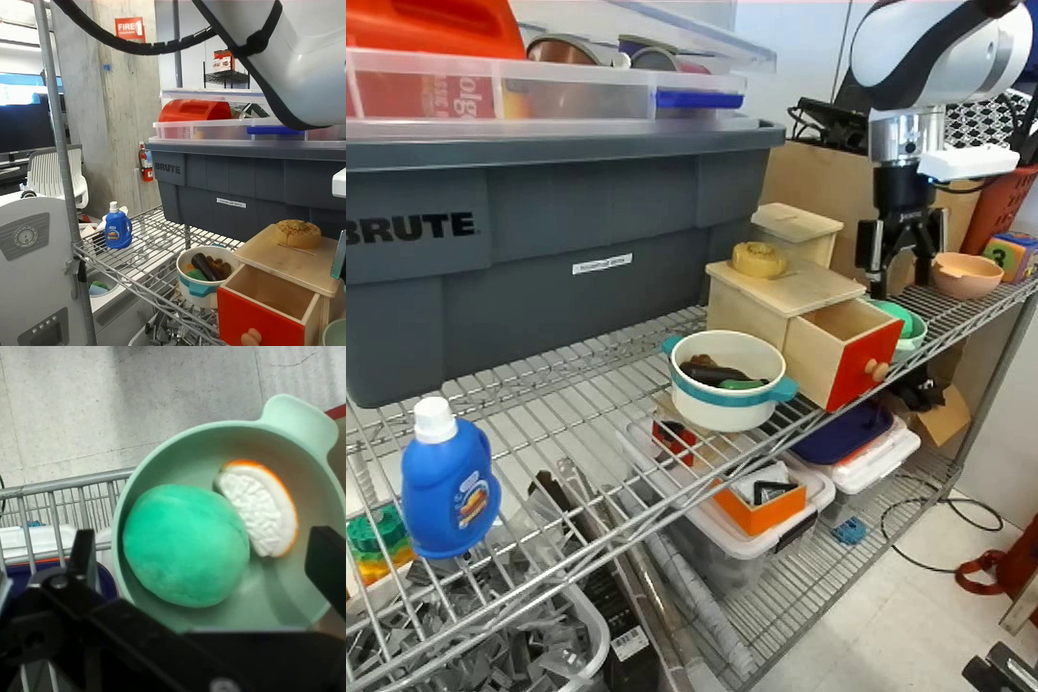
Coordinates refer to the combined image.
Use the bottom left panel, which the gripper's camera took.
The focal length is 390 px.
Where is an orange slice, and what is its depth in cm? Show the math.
Pixel: (261, 507)
Endpoints: (236, 460), (289, 551)
Apparent size = sqrt((289 - 236)^2 + (551 - 460)^2) = 105 px
True size: about 5.6 cm
Depth = focal length * true size / apparent size = 390 * 5.6 / 105 = 20.8 cm
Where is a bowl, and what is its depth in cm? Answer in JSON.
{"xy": [219, 444], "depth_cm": 20.6}
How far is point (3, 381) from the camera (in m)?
0.949
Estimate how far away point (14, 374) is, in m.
0.946
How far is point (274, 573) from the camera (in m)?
0.222
